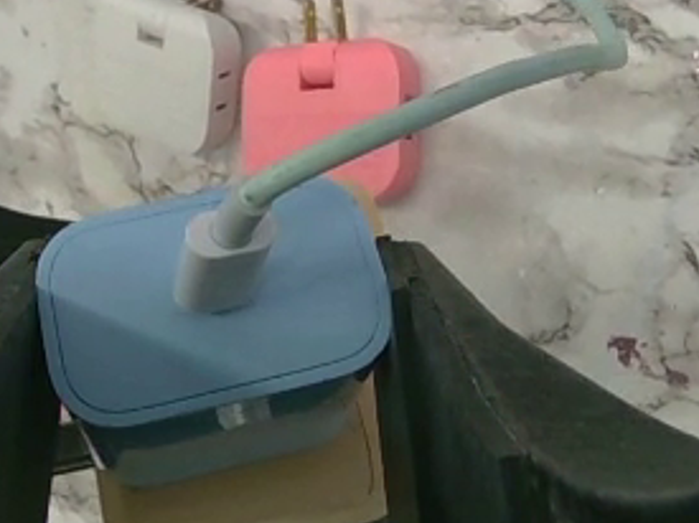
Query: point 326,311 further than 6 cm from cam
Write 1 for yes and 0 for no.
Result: 1
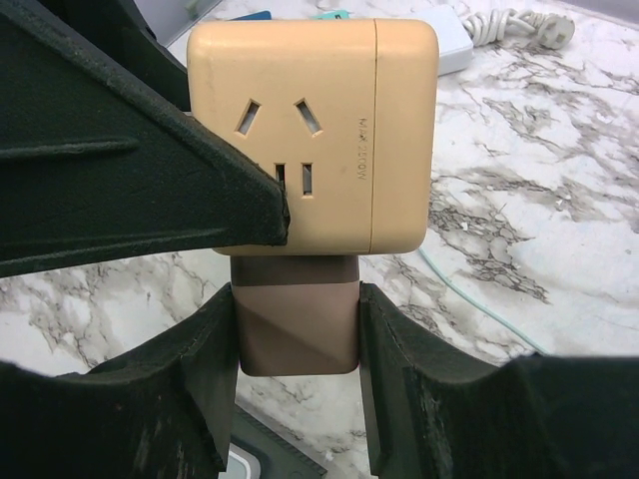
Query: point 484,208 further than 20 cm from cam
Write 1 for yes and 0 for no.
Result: 1
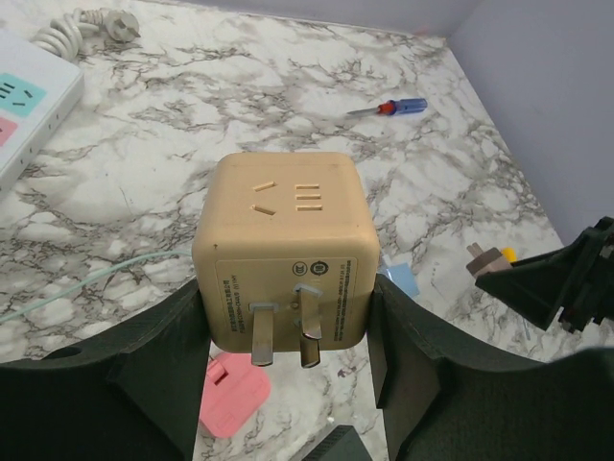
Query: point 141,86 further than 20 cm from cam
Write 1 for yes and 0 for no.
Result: 1
